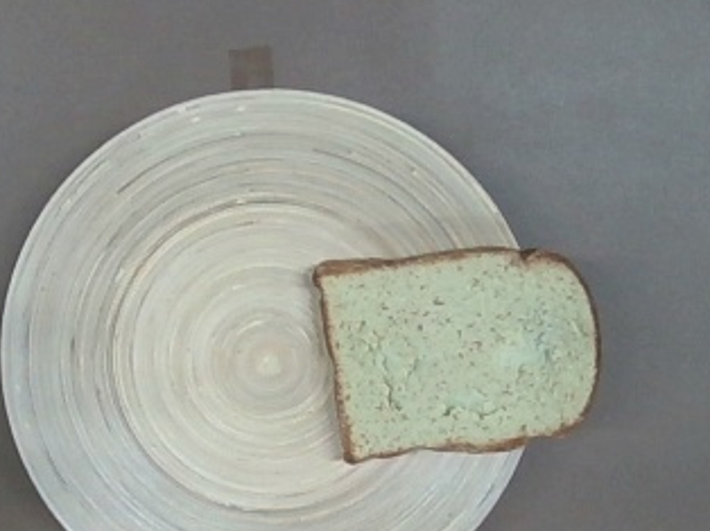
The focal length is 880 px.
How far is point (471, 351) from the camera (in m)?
0.470
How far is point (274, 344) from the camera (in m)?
0.516
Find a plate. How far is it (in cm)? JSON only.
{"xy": [166, 364], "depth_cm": 51.9}
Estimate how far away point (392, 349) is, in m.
0.482
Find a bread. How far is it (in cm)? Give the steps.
Location: (462, 349)
Endpoints: (334, 362), (597, 340)
Size in the image = sqrt((597 - 334)^2 + (362 - 340)^2) = 264 px
True size: about 13.8 cm
Depth = focal length * true size / size in the image = 880 * 13.8 / 264 = 46.0 cm
